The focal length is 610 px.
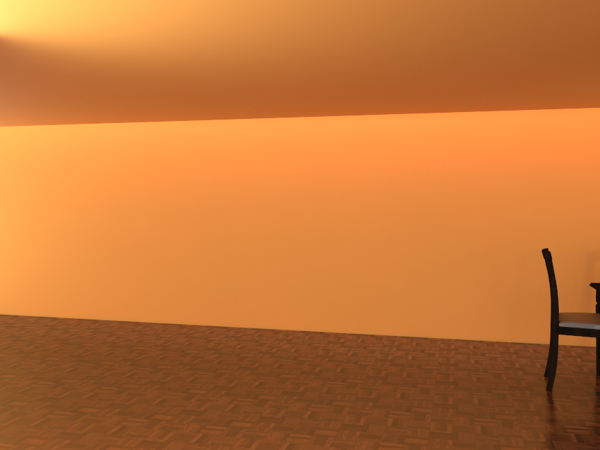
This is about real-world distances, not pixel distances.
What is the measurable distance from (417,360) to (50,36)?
3001 millimetres

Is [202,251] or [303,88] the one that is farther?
[202,251]

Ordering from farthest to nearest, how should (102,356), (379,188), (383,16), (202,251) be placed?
(202,251), (379,188), (102,356), (383,16)

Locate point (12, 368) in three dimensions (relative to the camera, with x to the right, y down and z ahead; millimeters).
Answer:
(-1857, 929, 3962)

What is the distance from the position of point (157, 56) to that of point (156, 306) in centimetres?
319

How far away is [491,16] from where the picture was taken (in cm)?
205

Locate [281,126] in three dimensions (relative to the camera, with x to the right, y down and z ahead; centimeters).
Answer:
(-15, -82, 506)

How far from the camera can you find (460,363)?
4.07 meters

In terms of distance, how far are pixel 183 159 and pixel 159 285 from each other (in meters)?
1.13

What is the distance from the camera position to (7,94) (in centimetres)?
364

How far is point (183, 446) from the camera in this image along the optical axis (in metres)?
2.71

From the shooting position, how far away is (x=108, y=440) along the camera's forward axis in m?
2.77

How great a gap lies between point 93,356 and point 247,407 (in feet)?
5.14

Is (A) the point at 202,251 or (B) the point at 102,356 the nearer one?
(B) the point at 102,356

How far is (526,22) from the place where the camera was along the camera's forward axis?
83.5 inches

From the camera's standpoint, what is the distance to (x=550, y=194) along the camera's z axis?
4.55m

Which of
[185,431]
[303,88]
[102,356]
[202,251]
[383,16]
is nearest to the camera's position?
[383,16]

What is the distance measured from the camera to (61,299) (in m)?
5.66

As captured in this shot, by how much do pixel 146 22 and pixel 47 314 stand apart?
168 inches

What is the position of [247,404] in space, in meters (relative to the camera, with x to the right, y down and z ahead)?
(-0.28, 0.96, 3.26)

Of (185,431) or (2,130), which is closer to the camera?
(185,431)

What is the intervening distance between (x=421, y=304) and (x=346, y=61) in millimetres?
2612

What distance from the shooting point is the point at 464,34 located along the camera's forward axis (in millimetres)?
2286
